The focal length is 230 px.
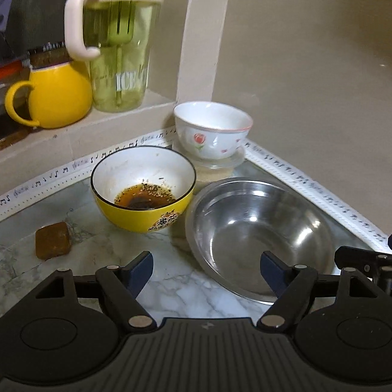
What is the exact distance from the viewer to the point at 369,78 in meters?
0.18

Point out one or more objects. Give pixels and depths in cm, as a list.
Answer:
- steel bowl [260, 238]: 30.8 cm

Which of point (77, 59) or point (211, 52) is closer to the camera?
point (77, 59)

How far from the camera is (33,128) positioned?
24.1 centimetres

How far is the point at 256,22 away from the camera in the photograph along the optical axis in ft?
0.84

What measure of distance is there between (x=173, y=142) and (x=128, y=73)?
0.12 meters

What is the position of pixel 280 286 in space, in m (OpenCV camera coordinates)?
(0.043, 0.046, 0.103)

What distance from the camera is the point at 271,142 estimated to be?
341mm

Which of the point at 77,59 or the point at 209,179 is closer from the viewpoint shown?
the point at 77,59

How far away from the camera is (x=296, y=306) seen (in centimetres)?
6.4

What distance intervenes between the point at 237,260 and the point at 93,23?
36.4 centimetres

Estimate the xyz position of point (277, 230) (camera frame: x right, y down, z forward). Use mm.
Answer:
(117, 49, 308)

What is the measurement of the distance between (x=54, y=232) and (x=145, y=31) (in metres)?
0.30

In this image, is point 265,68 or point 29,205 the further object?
point 265,68

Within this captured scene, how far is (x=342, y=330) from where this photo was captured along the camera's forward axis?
0.151 ft

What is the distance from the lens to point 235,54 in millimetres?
313

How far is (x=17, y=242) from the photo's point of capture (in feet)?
0.80

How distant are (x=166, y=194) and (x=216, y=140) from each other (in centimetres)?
10.9
